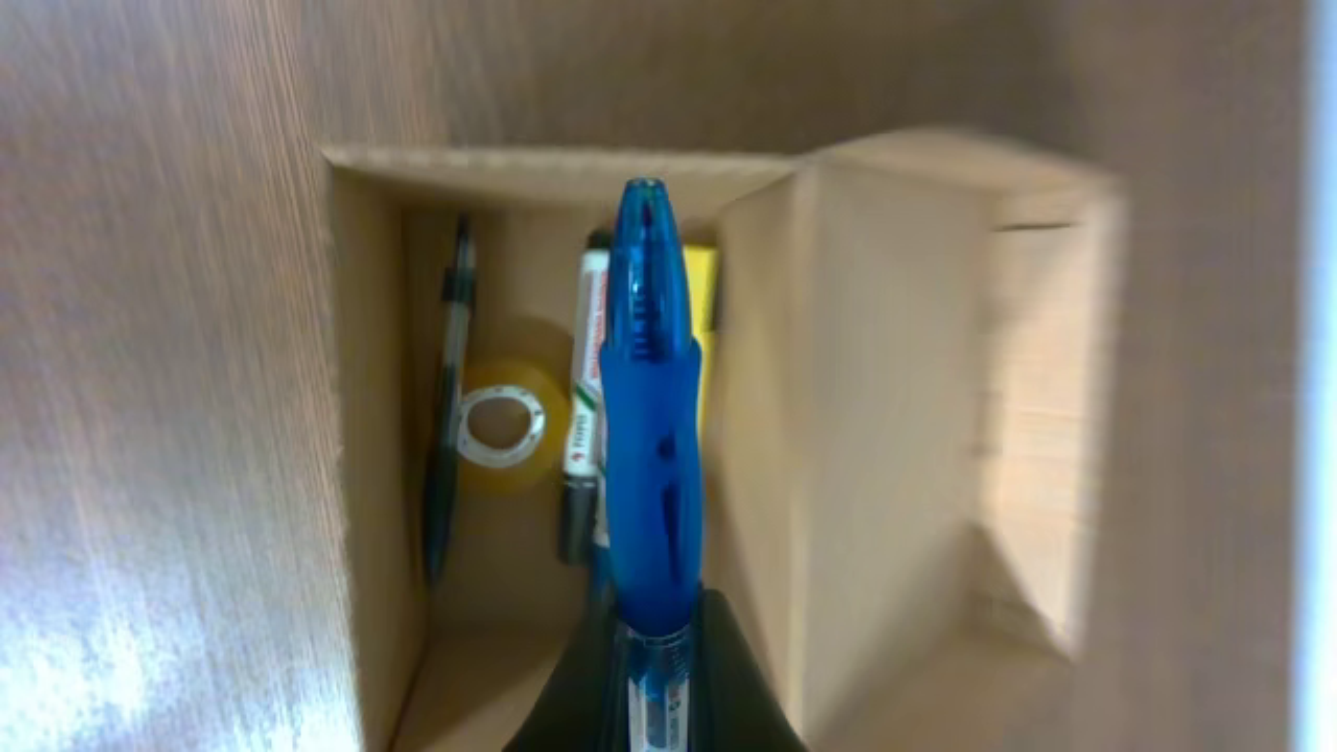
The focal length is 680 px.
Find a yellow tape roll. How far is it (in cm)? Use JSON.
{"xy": [498, 468], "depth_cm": 28.1}
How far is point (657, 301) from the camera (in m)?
0.081
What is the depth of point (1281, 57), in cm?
33.3
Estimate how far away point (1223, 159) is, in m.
0.334
